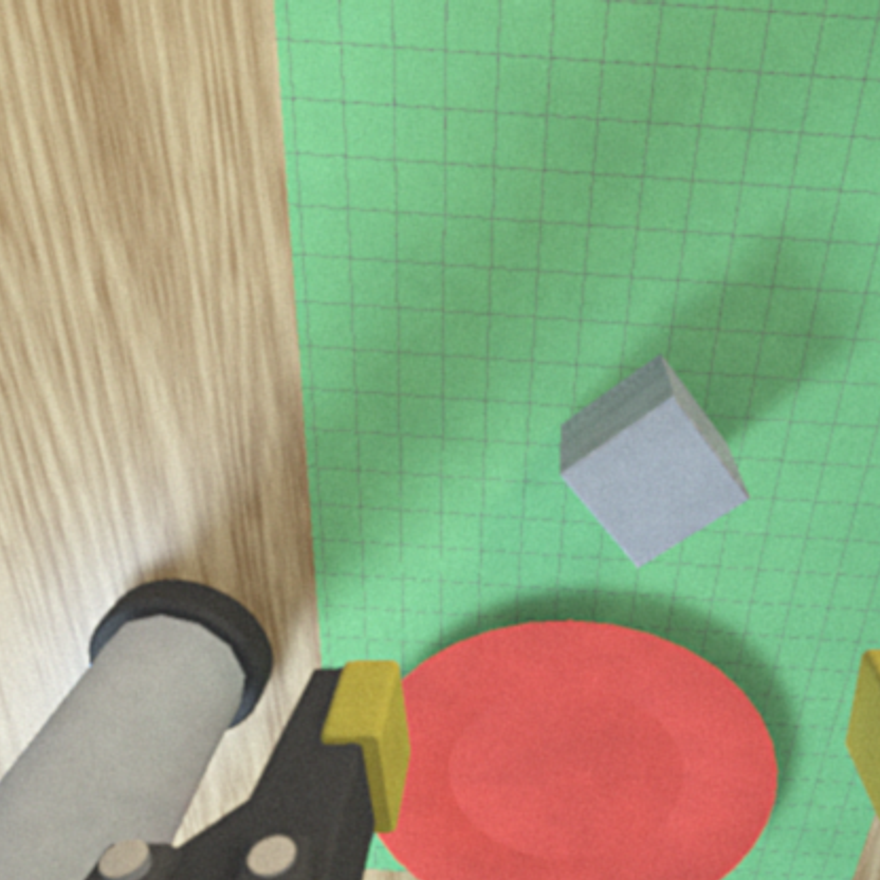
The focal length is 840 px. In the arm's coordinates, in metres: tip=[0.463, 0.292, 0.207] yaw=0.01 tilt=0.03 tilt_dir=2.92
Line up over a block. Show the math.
Block: pixel (650, 462)
Spot straight below the gripper: (585, 281)
Error right in the picture ≈ 0.023 m
Error up in the picture ≈ -0.058 m
Picture right, in the arm's axes = (cos(yaw), sin(yaw)) = (cos(0.01), sin(0.01)) = (1.000, 0.010)
Picture up, in the arm's axes = (-sin(yaw), cos(yaw)) = (-0.010, 1.000)
Move = error right × picture right + error up × picture up = 0.023 × (1.000, 0.010) + (-0.058) × (-0.010, 1.000) = (0.024, -0.058) m
New position = tip + move = (0.463, 0.292) + (0.024, -0.058) = (0.487, 0.234) m
Length of the move = √(0.024² + (-0.058)²) = 0.063 m
Already lined up (within 0.02 m)? 0.063 ≥ 0.02, so no
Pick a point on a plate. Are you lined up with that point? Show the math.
Plate: pixel (578, 775)
Spot straight below the gripper: (585, 281)
Error right in the picture ≈ -0.006 m
Error up in the picture ≈ -0.276 m
Picture right, in the arm's axes = (cos(yaw), sin(yaw)) = (cos(0.01), sin(0.01)) = (1.000, 0.010)
Picture up, in the arm's axes = (-sin(yaw), cos(yaw)) = (-0.010, 1.000)
Move = error right × picture right + error up × picture up = -0.006 × (1.000, 0.010) + (-0.276) × (-0.010, 1.000) = (-0.003, -0.276) m
New position = tip + move = (0.463, 0.292) + (-0.003, -0.276) = (0.460, 0.016) m
Length of the move = √((-0.003)² + (-0.276)²) = 0.276 m
Lined up (within 0.02 m)? 0.276 ≥ 0.02, so no
